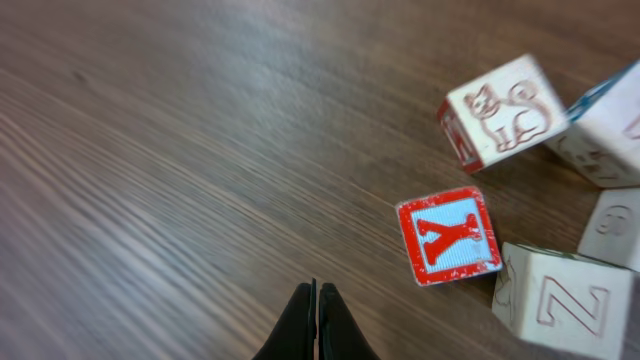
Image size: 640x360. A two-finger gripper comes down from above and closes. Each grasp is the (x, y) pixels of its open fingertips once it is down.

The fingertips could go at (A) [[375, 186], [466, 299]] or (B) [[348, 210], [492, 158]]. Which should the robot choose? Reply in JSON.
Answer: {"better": "A", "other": "blocked"}

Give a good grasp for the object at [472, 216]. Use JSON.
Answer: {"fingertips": [[367, 255], [512, 198]]}

